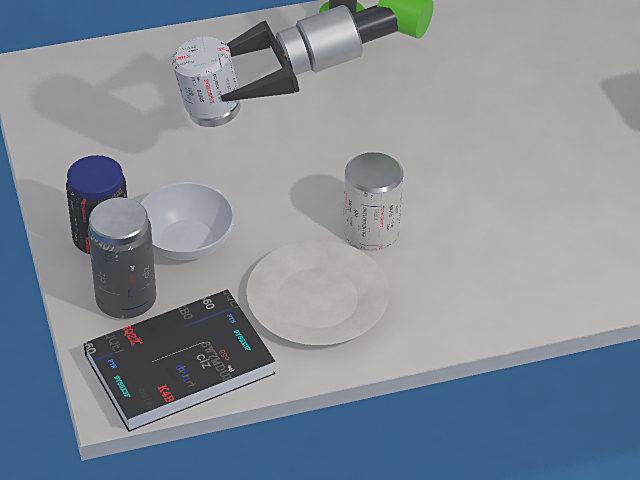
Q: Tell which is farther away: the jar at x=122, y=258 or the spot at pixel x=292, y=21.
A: spot at pixel x=292, y=21
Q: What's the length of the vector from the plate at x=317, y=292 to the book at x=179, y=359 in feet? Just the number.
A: 0.7
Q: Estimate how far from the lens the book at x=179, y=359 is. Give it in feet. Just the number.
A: 6.8
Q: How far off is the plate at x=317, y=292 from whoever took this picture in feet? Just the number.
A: 7.2
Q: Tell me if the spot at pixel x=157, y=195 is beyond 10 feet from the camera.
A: no
